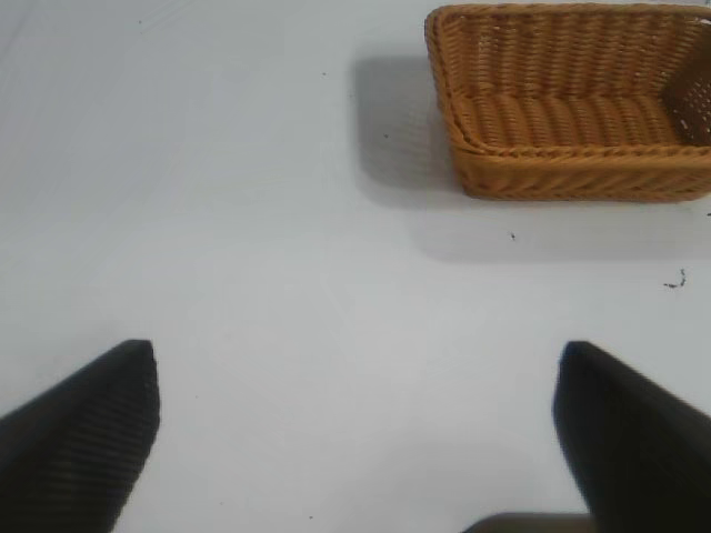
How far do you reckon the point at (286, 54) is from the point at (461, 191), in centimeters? 21.5
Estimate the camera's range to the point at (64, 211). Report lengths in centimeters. 40.7
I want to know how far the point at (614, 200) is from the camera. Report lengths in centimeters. 44.2
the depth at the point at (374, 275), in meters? 0.393
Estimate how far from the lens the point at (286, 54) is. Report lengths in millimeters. 526
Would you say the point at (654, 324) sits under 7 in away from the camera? no
